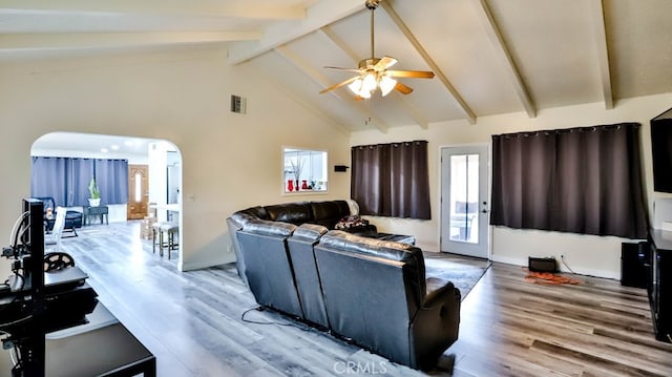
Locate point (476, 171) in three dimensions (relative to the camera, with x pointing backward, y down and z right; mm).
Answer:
(-6273, -315, 2629)

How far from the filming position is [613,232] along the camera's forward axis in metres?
4.82

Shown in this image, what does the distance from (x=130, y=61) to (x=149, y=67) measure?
0.26 meters

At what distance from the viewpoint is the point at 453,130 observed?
650 cm

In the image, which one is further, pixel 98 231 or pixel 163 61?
pixel 98 231

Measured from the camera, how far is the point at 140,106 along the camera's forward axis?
4.75 meters

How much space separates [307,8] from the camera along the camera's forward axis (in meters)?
4.25

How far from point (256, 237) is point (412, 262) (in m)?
1.69

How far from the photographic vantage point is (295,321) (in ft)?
11.4

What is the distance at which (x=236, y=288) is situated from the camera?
4508 millimetres

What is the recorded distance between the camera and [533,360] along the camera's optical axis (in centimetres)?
275

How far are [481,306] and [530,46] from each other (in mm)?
3259

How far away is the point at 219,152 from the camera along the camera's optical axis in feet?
18.6

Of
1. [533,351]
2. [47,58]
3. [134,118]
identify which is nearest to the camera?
[533,351]

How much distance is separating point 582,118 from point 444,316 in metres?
4.33

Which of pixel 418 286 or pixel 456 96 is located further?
pixel 456 96

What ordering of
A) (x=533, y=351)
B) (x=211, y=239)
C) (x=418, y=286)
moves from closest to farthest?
1. (x=418, y=286)
2. (x=533, y=351)
3. (x=211, y=239)

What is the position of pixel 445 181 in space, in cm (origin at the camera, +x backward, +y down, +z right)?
(-664, -15, 218)

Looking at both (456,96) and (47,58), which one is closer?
(47,58)

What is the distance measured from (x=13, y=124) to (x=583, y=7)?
20.7 ft

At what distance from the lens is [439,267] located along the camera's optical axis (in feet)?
18.3

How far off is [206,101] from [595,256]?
6.55m

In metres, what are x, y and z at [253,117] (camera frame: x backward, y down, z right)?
(-6.14, -1.31, -1.51)
